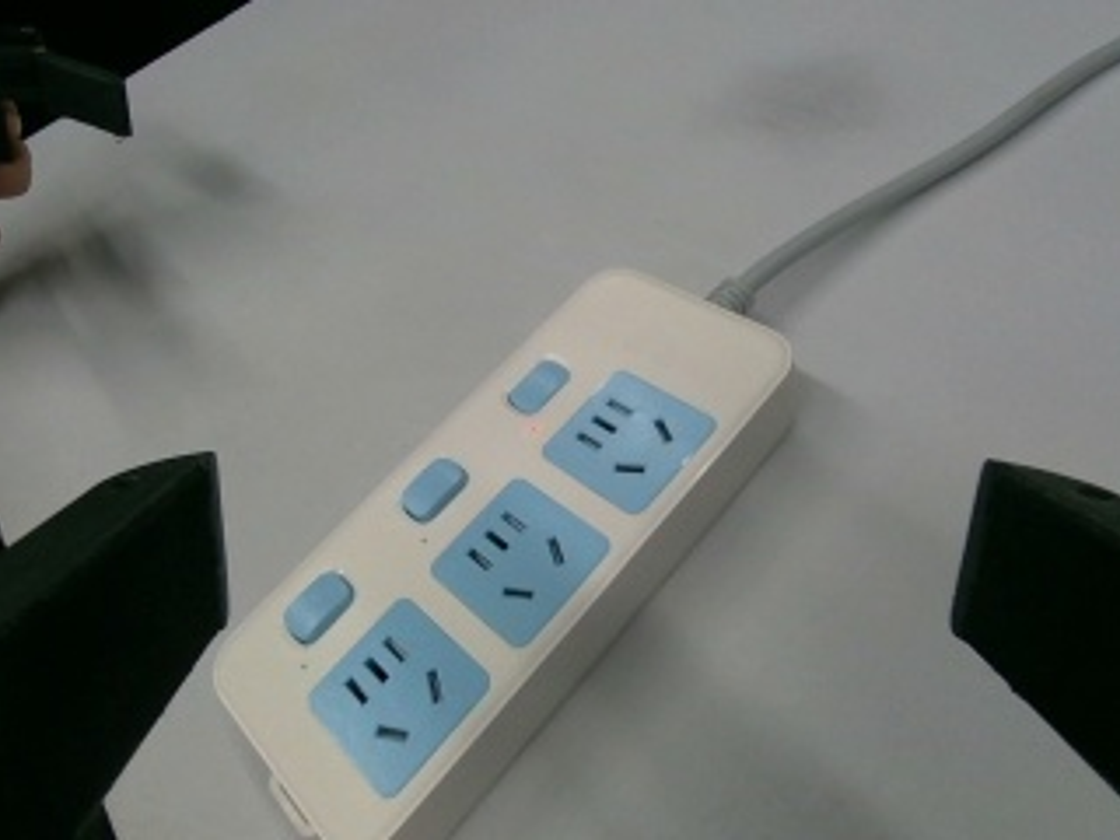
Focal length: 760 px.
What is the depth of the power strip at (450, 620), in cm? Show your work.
Actual size ≈ 16.7 cm
Opposite edges: (277, 794), (750, 322)
Size in pixels = √((750 − 277)² + (794 − 322)²) = 668 px
Depth = focal length × actual size / size in pixels = 760 × 16.7 / 668 = 19.0 cm
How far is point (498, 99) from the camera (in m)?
0.368
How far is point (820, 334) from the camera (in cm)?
23.6
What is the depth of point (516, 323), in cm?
27.5
